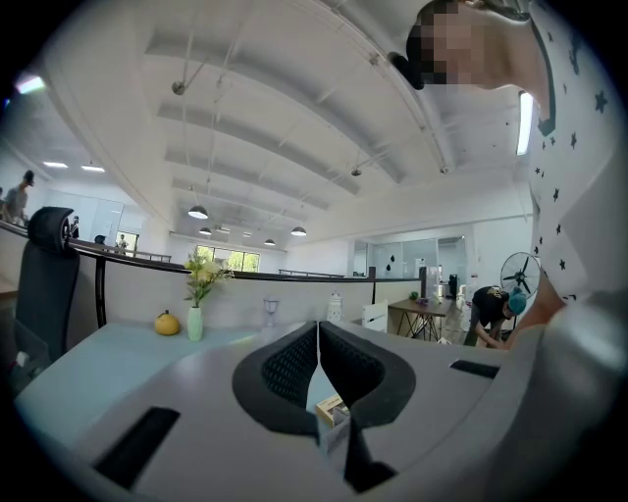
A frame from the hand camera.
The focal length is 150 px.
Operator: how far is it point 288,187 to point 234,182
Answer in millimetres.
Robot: 1761 mm
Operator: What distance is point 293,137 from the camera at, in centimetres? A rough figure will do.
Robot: 268 cm
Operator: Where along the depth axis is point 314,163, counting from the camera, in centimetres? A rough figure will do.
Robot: 350 cm
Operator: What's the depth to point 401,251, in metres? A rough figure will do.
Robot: 4.88 m
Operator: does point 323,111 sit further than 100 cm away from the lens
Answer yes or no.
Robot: yes
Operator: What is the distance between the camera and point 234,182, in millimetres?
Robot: 4024 mm
